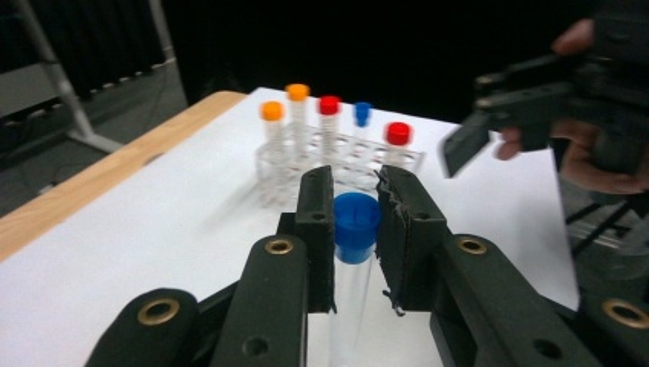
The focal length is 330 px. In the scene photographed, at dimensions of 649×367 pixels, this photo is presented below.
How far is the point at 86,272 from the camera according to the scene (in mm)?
305

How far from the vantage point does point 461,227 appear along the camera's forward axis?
0.355 m

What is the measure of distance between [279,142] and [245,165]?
12.7cm

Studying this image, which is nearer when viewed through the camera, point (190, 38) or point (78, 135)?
point (190, 38)

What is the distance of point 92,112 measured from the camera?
1901mm

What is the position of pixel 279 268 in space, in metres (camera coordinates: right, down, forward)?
(-0.009, 0.016, 0.064)

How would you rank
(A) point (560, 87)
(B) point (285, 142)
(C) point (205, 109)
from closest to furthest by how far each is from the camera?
(A) point (560, 87) < (B) point (285, 142) < (C) point (205, 109)

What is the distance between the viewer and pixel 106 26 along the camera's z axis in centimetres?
200.1

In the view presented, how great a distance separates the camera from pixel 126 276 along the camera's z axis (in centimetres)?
30.4

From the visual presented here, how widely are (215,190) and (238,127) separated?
0.503ft

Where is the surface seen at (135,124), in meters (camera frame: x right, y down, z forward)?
(-1.024, -0.323, 1.789)

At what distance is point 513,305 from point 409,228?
0.084ft

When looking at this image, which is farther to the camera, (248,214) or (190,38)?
(190,38)

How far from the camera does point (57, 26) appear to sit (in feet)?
5.866

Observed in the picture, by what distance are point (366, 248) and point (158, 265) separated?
0.281 metres

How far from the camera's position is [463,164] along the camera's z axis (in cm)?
21.6

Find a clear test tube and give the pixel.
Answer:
[348, 295]

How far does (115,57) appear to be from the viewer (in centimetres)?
211.9
